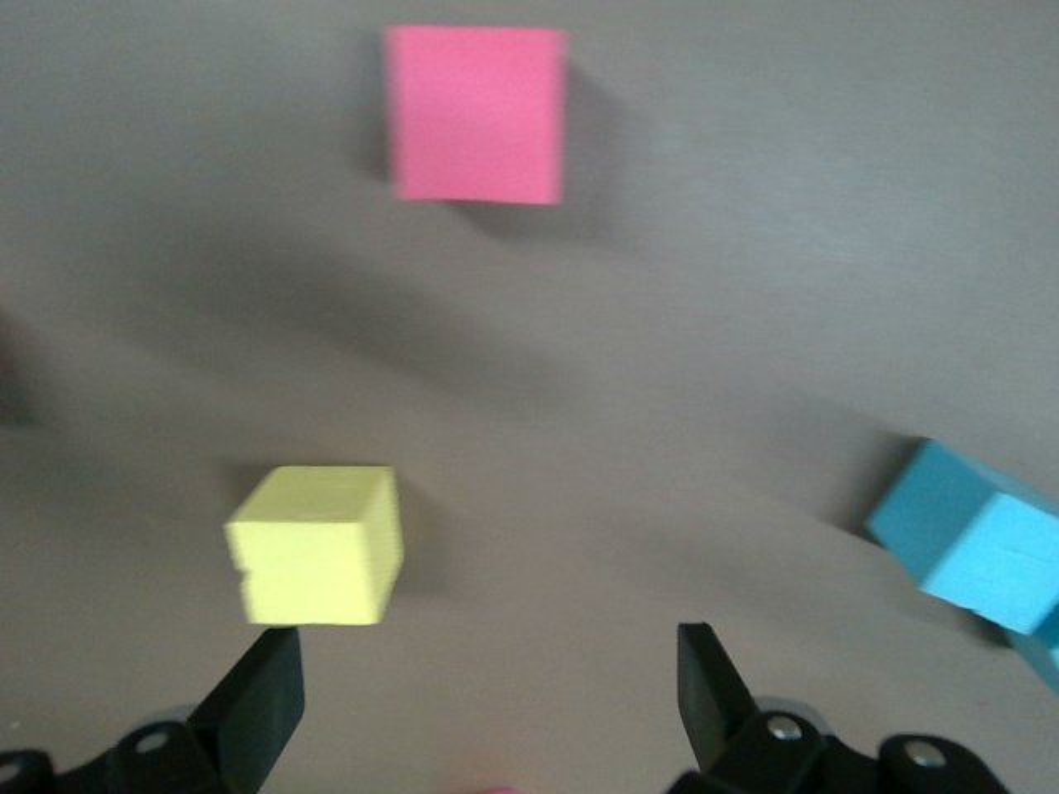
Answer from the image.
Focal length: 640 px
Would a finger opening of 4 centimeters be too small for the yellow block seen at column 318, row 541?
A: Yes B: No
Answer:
A
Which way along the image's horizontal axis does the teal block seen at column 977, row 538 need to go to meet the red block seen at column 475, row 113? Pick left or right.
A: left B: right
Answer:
A
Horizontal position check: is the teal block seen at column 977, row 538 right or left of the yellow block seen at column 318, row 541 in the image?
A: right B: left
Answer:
A
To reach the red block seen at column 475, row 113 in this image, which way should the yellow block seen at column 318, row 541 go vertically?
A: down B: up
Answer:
B
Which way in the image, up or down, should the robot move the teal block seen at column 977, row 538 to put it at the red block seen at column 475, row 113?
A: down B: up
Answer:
B
